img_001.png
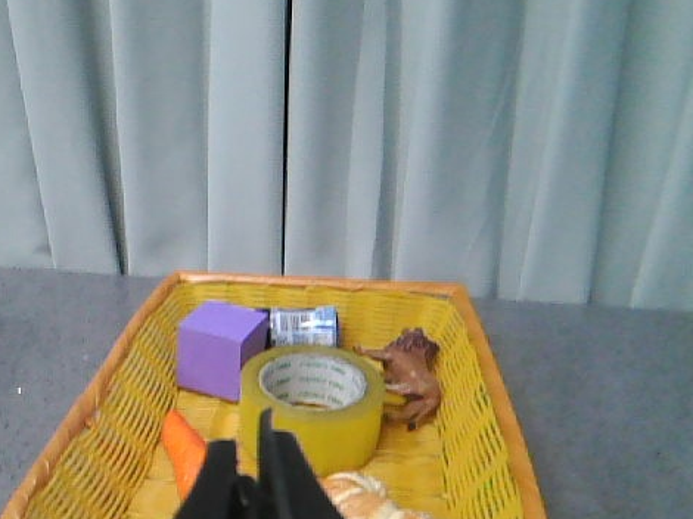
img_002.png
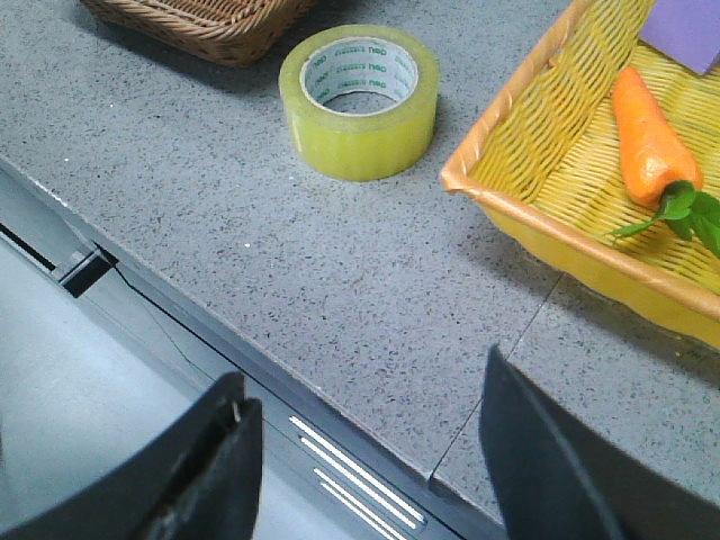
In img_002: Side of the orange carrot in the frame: right.
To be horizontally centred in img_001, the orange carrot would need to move right.
